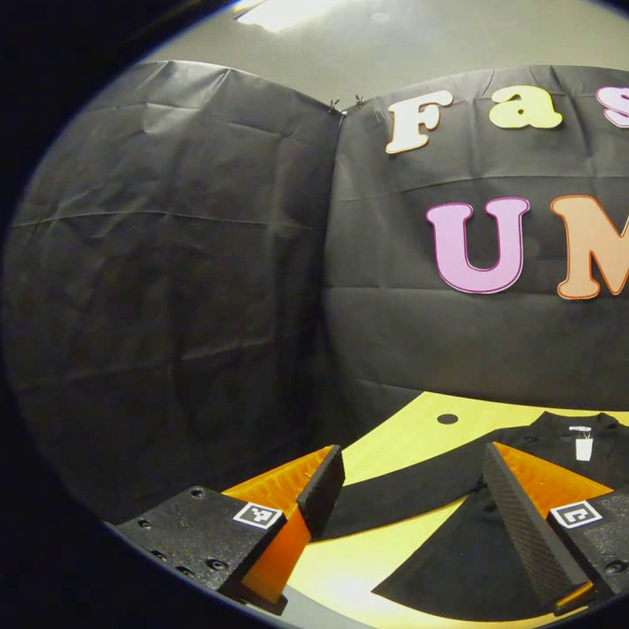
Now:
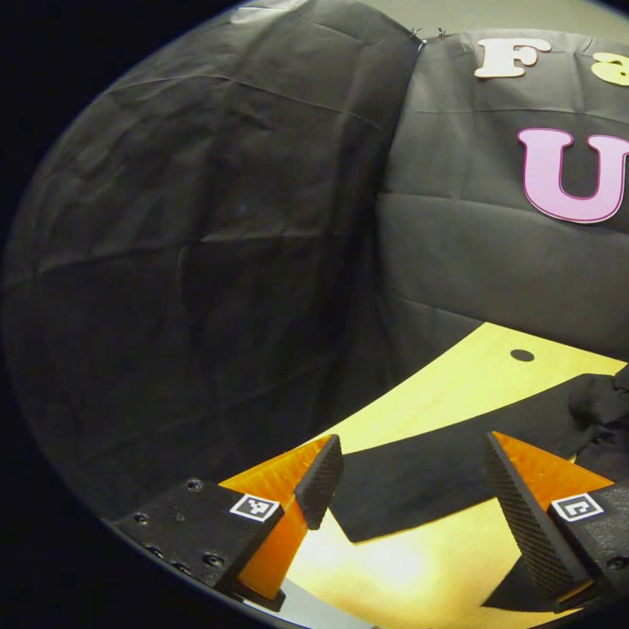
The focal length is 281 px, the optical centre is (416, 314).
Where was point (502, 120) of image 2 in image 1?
[412, 200]
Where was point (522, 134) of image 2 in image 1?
[429, 214]
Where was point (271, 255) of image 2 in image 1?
[236, 362]
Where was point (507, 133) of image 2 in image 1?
[418, 214]
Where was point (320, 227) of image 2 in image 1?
[271, 331]
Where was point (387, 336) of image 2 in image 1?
[351, 409]
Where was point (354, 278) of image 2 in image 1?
[310, 366]
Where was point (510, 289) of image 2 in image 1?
[439, 361]
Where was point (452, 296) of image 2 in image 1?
[393, 373]
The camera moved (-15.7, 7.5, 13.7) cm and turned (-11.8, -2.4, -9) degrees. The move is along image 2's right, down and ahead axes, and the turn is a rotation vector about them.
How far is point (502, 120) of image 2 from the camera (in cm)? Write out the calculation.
Match in image 1: (412, 200)
Lens distortion: too large to triangulate
Estimated depth ≈ 61.2 cm
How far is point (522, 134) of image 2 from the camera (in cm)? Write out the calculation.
Match in image 1: (429, 214)
Lens distortion: too large to triangulate
Estimated depth ≈ 59.7 cm
